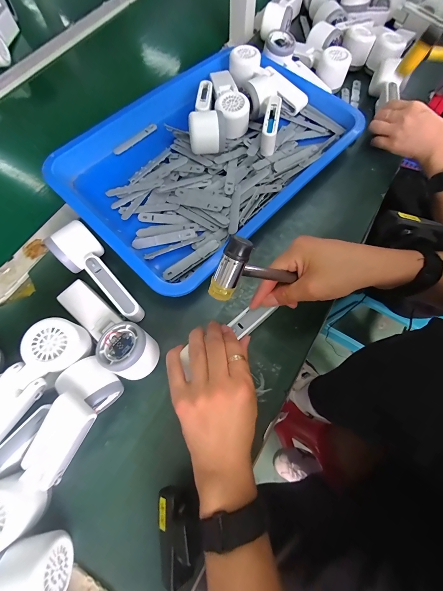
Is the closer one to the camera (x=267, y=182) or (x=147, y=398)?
(x=147, y=398)

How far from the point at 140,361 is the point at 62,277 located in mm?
203

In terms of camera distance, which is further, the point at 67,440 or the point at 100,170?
the point at 100,170

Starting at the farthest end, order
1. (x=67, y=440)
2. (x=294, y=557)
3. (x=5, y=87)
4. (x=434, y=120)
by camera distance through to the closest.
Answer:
(x=5, y=87) → (x=294, y=557) → (x=434, y=120) → (x=67, y=440)

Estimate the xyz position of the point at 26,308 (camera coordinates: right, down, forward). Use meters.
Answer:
(-0.280, 0.018, 0.369)

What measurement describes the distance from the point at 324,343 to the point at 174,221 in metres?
0.899

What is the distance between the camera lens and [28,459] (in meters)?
0.270

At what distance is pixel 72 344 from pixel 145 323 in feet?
0.320

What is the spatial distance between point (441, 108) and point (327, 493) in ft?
4.509

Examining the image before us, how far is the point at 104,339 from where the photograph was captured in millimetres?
301

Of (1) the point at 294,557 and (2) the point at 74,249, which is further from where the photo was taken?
(1) the point at 294,557

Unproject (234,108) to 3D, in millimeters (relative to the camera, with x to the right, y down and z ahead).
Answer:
(22, -306, 420)

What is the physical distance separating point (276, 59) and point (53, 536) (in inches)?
31.23

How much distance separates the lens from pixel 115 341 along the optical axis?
0.971 ft

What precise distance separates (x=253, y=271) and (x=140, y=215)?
248mm

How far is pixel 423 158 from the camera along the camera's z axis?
40.3cm

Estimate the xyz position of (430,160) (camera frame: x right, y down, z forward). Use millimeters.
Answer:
(326, -210, 398)

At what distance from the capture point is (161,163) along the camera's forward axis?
43.7 cm

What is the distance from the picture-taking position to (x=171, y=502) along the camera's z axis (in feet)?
0.805

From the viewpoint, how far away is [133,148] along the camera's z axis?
469 millimetres

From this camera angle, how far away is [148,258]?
382 millimetres

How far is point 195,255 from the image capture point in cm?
38.0

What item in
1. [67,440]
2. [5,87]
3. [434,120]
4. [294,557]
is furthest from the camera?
[5,87]
